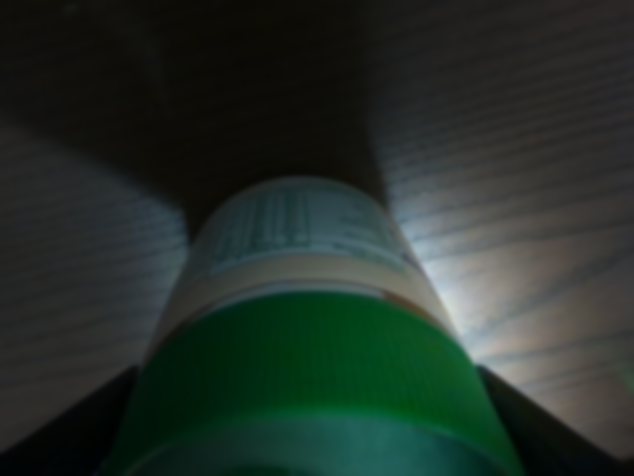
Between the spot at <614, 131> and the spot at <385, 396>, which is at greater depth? spot at <614, 131>
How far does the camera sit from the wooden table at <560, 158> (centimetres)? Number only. 13.4
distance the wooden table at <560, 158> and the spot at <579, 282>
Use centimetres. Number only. 6.0
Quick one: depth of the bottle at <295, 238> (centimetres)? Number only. 8.3
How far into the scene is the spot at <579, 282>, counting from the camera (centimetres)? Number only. 16.9
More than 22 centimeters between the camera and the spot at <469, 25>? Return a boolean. false
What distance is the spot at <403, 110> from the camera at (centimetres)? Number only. 11.6
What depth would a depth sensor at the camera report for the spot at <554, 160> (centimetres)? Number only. 13.4
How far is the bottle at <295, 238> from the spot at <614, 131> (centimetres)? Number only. 11.1
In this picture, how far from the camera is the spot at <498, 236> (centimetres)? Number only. 14.8
